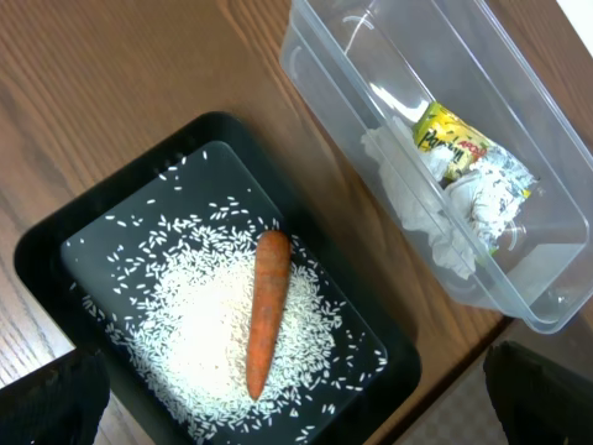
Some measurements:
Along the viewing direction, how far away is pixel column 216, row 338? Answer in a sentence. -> Pixel column 216, row 338 appears at a camera distance of 31.8 cm.
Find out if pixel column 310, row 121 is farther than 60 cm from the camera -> no
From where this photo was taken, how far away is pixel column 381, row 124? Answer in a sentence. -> From the viewpoint of this photo, pixel column 381, row 124 is 27.9 cm away.
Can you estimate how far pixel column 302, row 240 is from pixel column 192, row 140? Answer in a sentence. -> The straight-line distance between pixel column 192, row 140 and pixel column 302, row 240 is 12.2 cm.
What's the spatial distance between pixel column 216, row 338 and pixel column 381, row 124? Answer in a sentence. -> As the crow flies, pixel column 216, row 338 to pixel column 381, row 124 is 20.5 cm.
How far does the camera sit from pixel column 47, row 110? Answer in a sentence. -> Seen from the camera, pixel column 47, row 110 lies at a depth of 31.0 cm.
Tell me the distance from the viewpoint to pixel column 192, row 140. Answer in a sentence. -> Pixel column 192, row 140 lies at roughly 31.9 cm from the camera.
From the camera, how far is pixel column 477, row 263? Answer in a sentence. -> Pixel column 477, row 263 appears at a camera distance of 29.1 cm.
